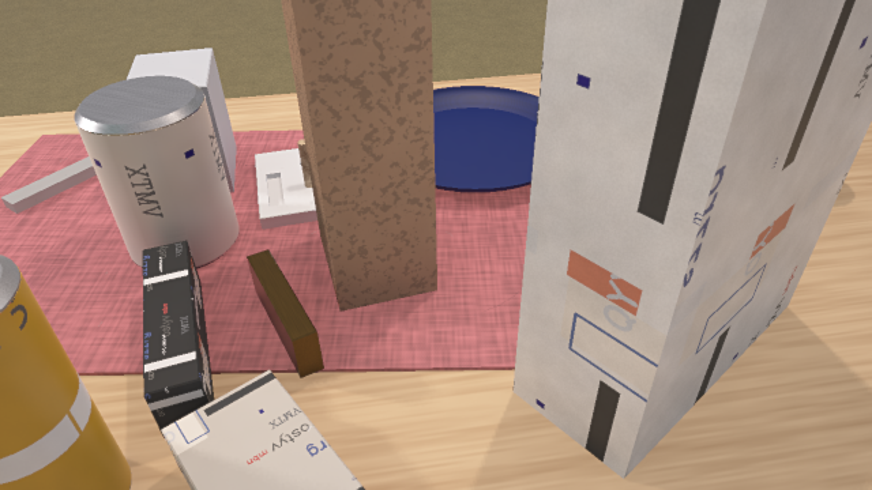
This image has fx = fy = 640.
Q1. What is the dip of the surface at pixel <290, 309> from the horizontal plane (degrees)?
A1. 0

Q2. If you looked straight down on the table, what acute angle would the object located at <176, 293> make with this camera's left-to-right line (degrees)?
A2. 70

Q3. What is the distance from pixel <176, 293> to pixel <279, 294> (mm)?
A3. 57

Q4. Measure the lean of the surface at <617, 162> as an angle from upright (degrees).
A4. 0

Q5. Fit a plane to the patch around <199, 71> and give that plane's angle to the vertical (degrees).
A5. 90

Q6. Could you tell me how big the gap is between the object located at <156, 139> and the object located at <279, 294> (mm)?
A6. 44

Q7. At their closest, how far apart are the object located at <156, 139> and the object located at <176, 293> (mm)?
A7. 11

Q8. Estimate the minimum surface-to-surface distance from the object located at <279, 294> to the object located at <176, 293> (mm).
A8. 32

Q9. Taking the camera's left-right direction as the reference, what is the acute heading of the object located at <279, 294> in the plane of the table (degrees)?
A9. 60

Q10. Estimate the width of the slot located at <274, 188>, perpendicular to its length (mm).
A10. 11

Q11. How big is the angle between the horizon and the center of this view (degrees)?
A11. 38

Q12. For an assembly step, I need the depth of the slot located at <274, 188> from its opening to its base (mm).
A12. 5

